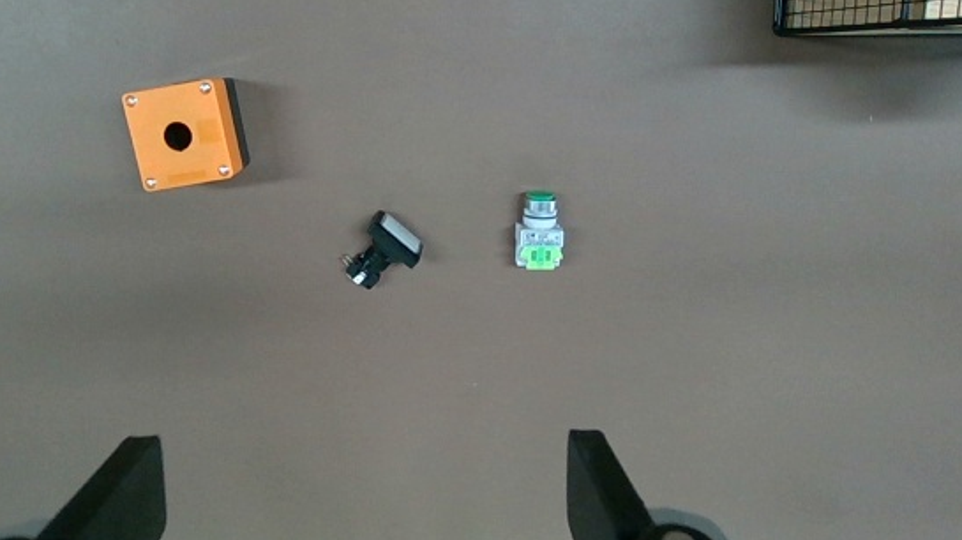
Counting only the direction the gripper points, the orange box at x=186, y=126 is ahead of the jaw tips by 363 millimeters.
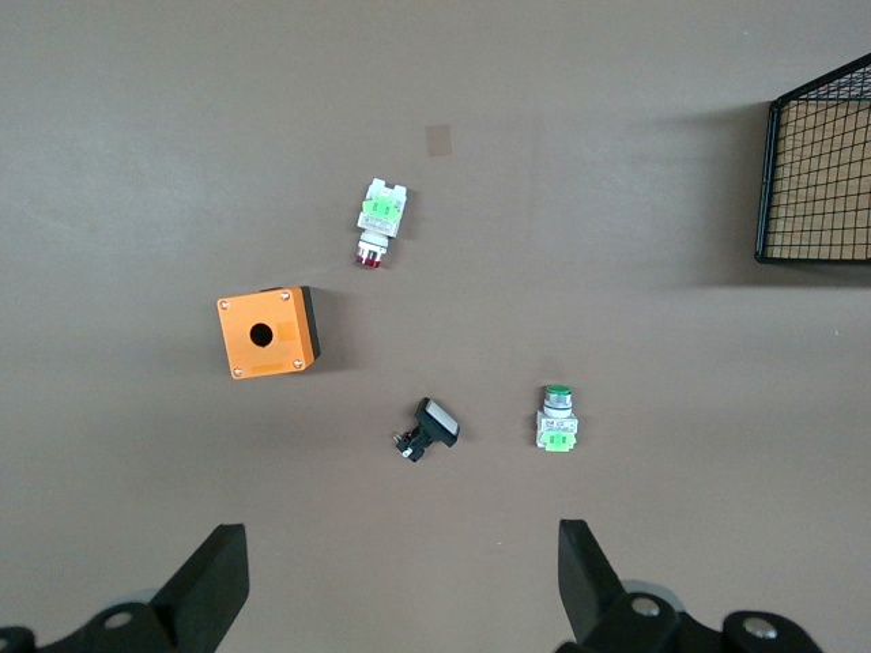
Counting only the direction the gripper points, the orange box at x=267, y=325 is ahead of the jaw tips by 335 millimeters.
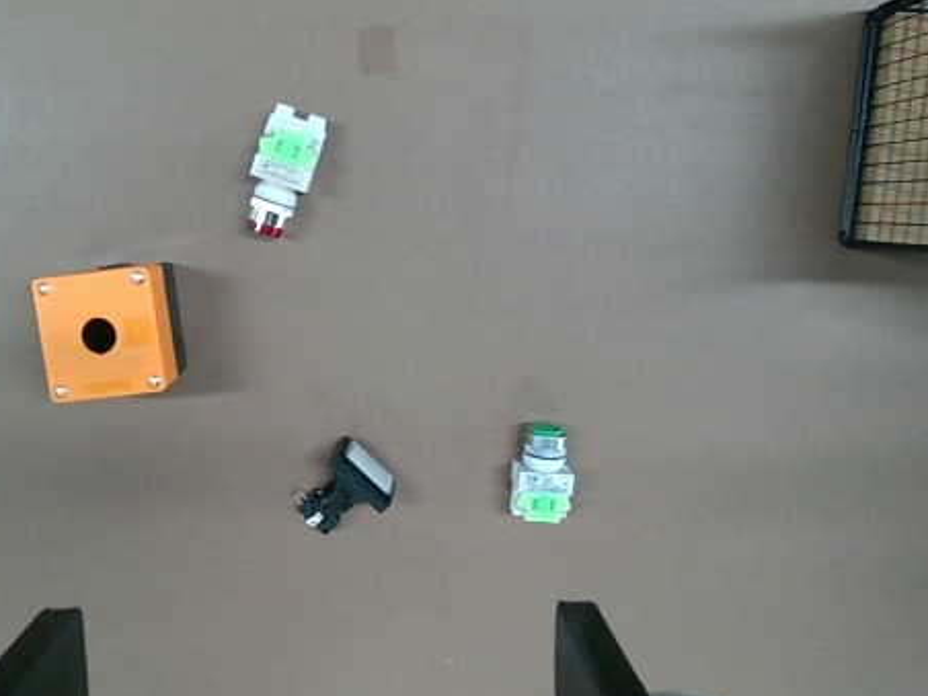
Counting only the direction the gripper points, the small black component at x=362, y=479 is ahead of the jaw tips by 359 millimeters.
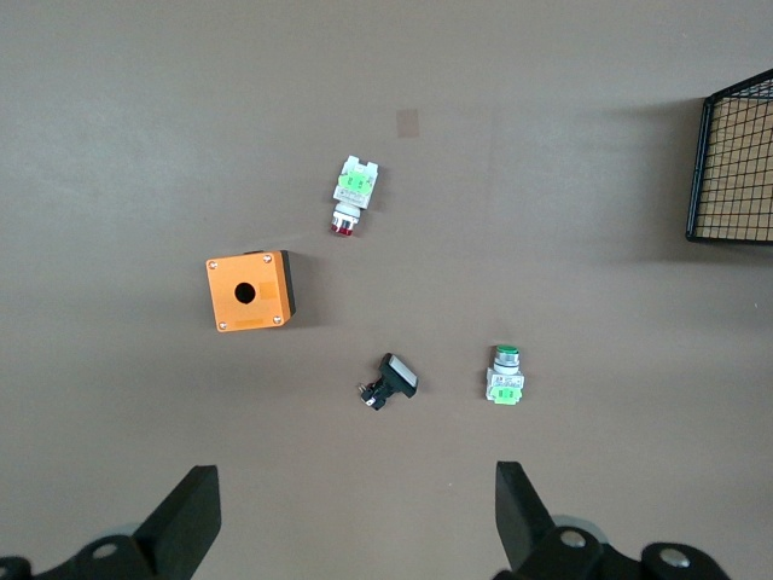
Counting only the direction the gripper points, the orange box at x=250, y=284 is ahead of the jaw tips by 332 millimeters.
